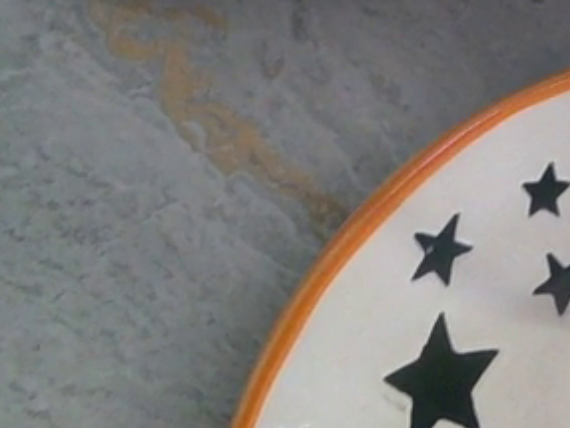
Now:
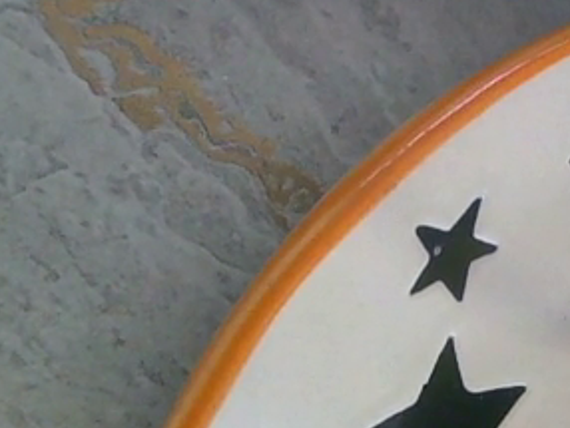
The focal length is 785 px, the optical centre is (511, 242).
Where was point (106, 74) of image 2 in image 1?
[201, 137]
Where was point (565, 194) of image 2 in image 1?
[520, 208]
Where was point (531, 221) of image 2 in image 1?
[496, 229]
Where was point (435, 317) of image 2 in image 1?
[430, 297]
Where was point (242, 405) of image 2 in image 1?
[303, 352]
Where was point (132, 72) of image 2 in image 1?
[217, 135]
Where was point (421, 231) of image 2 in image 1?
[418, 236]
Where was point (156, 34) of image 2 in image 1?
[233, 108]
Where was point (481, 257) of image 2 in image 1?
[461, 255]
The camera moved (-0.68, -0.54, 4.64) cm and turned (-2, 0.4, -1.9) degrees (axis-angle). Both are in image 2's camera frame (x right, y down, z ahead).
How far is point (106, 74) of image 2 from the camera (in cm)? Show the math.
Match in image 1: (201, 137)
Lens distortion: small
With the camera's turn undone = (201, 137) rotated by (2, -0.4, 1.9) degrees = (197, 98)
Parallax in x = 197 - 106 = 91 px
Pixels from centre = 197 - 511 = -314 px
Depth = (focal length · move right - pixels from centre · move ahead) / parallax = (785 · (-0.68) - (-314) · 4.64) / 91 = (-533.8 - (-1456.96)) / 91 = 923.16 / 91 = 10.1 cm
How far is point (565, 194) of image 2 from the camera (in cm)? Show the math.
Match in image 1: (520, 208)
Lens distortion: small
With the camera's turn undone = (520, 208) rotated by (2, -0.4, 1.9) degrees = (516, 181)
Parallax in x = 516 - 565 = -49 px
Pixels from centre = 516 - 511 = 5 px
Depth = (focal length · move right - pixels from centre · move ahead) / parallax = (785 · (-0.68) - 5 · 4.64) / (-49) = (-533.8 - 23.2) / (-49) = -557 / (-49) = 11.4 cm
